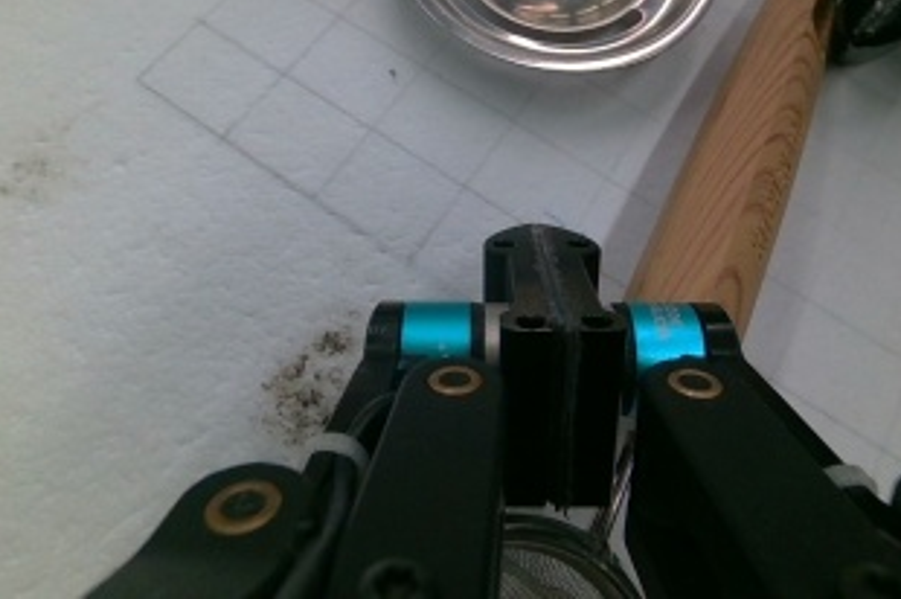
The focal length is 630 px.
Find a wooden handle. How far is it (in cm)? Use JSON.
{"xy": [701, 266], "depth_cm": 10.3}
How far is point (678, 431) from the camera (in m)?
0.06
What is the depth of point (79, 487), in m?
0.11
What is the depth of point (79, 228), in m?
0.12
